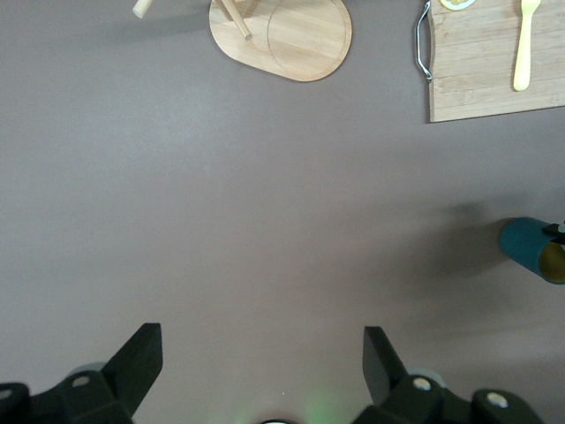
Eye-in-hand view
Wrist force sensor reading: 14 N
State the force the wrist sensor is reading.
14 N
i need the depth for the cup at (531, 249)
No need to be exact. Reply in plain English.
Along the camera's viewing axis, the cup at (531, 249) is 50 cm out.
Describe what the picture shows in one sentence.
A robot gripper's black fingers hang over a plain grey surface with wooden boards, a pale yellow utensil and a teal cylinder near the edges.
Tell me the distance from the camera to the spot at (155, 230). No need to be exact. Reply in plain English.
By my estimate, the spot at (155, 230) is 60 cm from the camera.
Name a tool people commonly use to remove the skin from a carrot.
A vegetable peeler
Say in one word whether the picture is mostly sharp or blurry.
Sharp
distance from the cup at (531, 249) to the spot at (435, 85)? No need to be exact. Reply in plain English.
From the cup at (531, 249) to the spot at (435, 85) it is 29 cm.
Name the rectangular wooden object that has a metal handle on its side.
A cutting board
